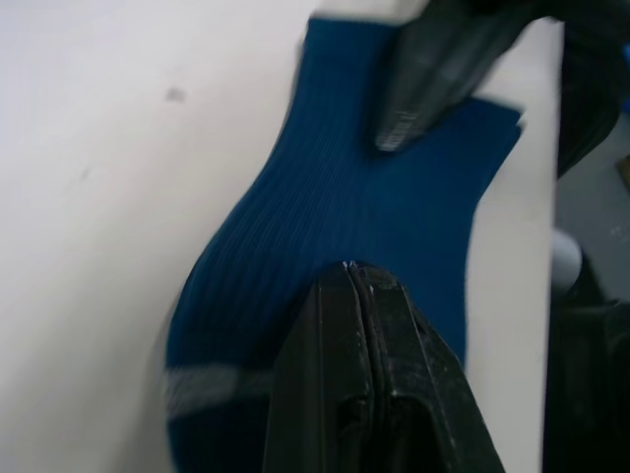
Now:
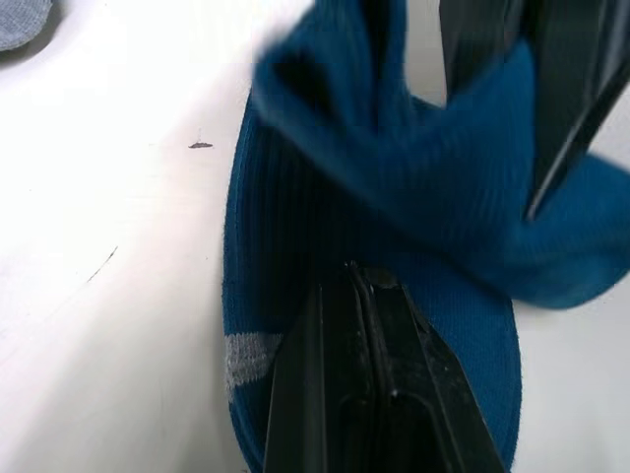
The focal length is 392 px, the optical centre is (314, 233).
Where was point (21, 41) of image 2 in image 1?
out of view
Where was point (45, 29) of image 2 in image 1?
out of view
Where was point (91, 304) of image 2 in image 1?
[60, 235]
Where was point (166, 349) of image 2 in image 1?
[123, 278]
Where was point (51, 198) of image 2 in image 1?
[29, 140]
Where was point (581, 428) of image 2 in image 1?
hidden
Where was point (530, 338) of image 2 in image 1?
hidden
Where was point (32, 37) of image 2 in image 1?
out of view
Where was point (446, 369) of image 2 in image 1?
on the gripper
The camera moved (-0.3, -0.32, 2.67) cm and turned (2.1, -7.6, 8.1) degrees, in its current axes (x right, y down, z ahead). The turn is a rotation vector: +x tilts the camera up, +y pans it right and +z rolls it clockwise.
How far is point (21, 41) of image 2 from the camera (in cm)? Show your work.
In image 1: out of view, so can't triangulate
Estimated depth ~ 14.0 cm
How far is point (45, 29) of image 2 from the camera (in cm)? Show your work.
In image 1: out of view, so can't triangulate
Estimated depth ~ 14.6 cm
